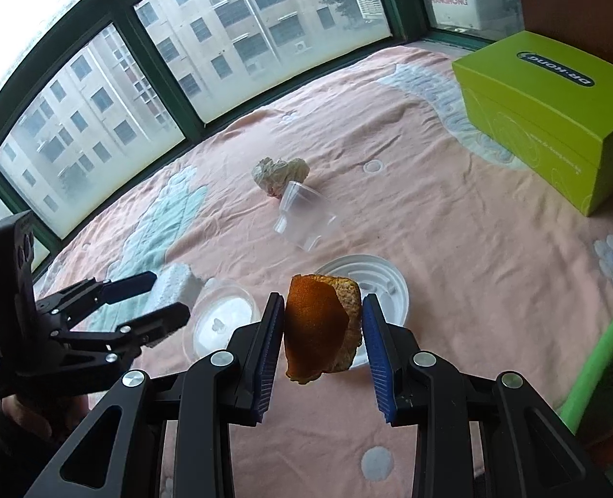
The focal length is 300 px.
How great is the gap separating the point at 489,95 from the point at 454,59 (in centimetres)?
32.7

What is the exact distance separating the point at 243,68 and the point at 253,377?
28.65 inches

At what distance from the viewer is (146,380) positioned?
0.067 m

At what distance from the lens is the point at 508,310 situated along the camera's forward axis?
0.175 metres

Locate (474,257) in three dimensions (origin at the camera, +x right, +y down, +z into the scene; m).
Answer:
(0.135, 0.009, 0.214)

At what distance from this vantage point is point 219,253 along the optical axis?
358 millimetres

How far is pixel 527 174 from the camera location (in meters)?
0.232

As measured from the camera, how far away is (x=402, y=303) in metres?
0.203

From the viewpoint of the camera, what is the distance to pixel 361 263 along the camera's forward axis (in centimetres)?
24.3

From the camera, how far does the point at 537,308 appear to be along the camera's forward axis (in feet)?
0.535

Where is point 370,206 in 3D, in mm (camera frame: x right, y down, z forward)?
(65, -43, 301)

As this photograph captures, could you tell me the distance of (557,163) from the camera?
7.30 inches

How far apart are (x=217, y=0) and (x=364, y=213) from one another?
24.07 inches

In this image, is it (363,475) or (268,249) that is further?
(268,249)

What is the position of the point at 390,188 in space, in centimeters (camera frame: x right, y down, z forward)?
(9.0, -6.4, 30.5)

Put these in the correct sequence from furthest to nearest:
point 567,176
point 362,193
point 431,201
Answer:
1. point 362,193
2. point 431,201
3. point 567,176

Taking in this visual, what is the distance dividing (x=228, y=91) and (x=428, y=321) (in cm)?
68.3

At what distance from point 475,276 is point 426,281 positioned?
0.040 meters

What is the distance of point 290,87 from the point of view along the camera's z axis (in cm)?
65.0

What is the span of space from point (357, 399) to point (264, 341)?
13.5 centimetres

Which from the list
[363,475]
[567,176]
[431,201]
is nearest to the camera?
[363,475]

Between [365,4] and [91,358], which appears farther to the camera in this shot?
[365,4]

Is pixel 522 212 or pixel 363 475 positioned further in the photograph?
pixel 522 212
